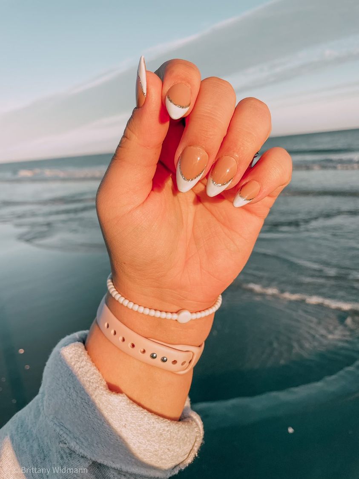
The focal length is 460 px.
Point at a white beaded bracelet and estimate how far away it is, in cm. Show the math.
Pixel: (162, 313)
Opposite edges: (111, 295), (214, 312)
Apparent size = √((214 - 111)² + (312 - 295)²) = 104 px
Physical size ≈ 5.6 cm
Distance = focal length · physical size / apparent size = 460 · 5.6 / 104 = 24.8 cm
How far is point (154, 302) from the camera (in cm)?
25.0
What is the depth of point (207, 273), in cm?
25.5
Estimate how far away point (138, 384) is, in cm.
23.8
